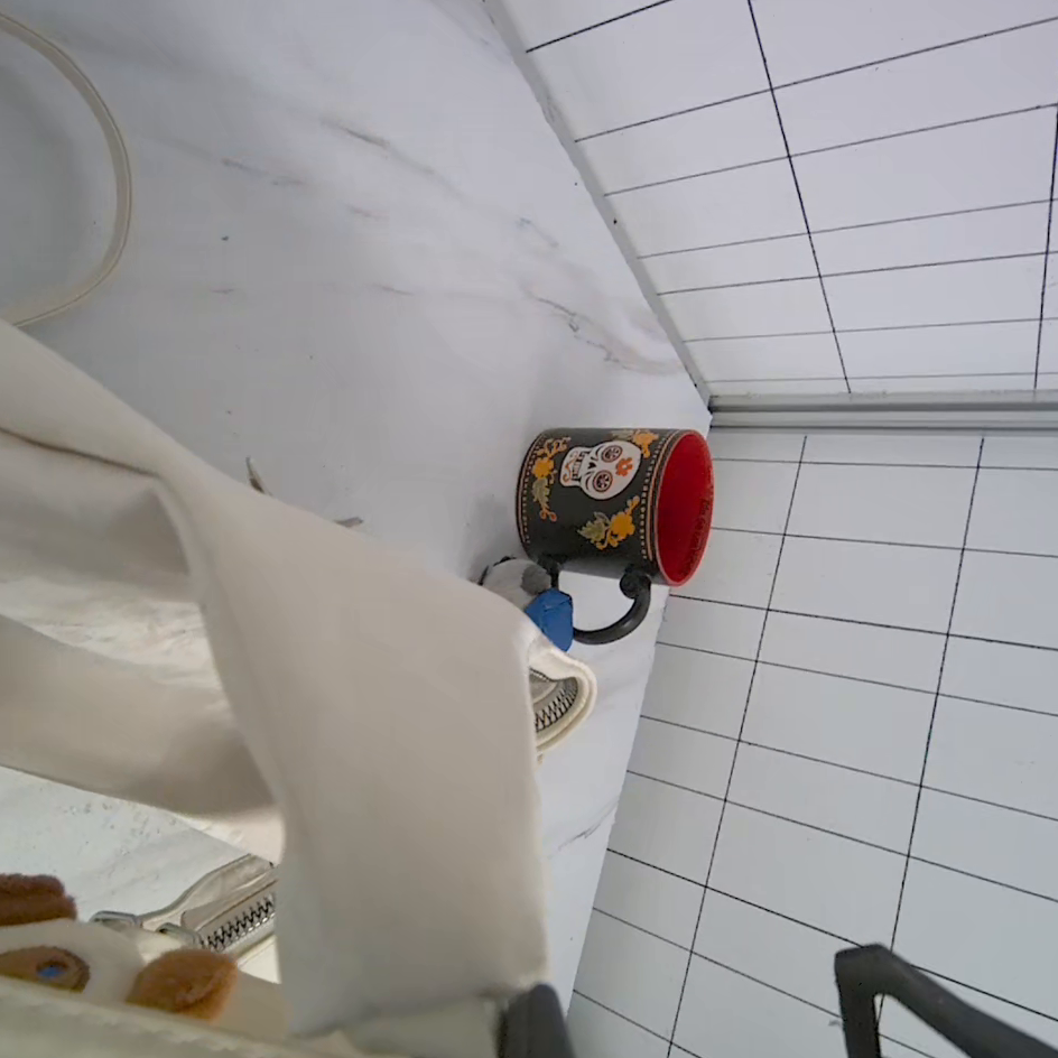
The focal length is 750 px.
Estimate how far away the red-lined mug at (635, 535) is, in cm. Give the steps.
Real size ≈ 13.9 cm
Endpoints: (519, 535), (708, 535)
Apparent size = 708 − 519 = 189 px
Distance from the camera = focal length × real size ÷ apparent size = 750 × 13.9 ÷ 189 = 55.2 cm
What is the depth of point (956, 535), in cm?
70.9
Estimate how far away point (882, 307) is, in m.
0.625
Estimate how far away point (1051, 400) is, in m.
0.668
